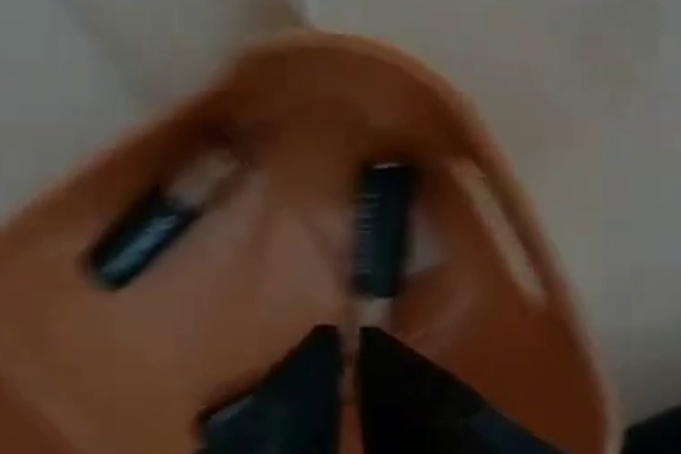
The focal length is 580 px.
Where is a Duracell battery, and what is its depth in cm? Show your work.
Pixel: (158, 217)
Opposite edges: (144, 195), (181, 234)
Size in pixels = √((181 − 144)² + (234 − 195)²) = 54 px
Real size ≈ 1.3 cm
Distance = focal length × real size ÷ size in pixels = 580 × 1.3 ÷ 54 = 14.0 cm
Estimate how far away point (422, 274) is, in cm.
14.0
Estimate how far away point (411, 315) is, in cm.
14.4
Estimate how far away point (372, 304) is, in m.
0.15
